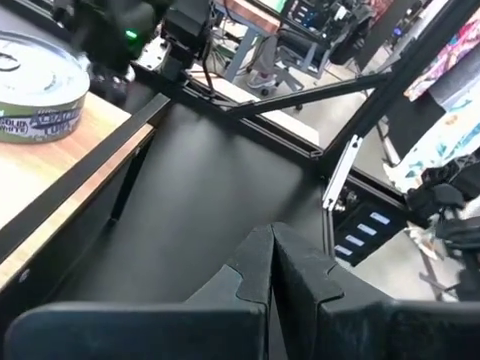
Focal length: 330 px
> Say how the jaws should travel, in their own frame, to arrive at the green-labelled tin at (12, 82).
15.9 cm left, 4.6 cm up, 11.8 cm forward
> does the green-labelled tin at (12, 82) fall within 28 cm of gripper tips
yes
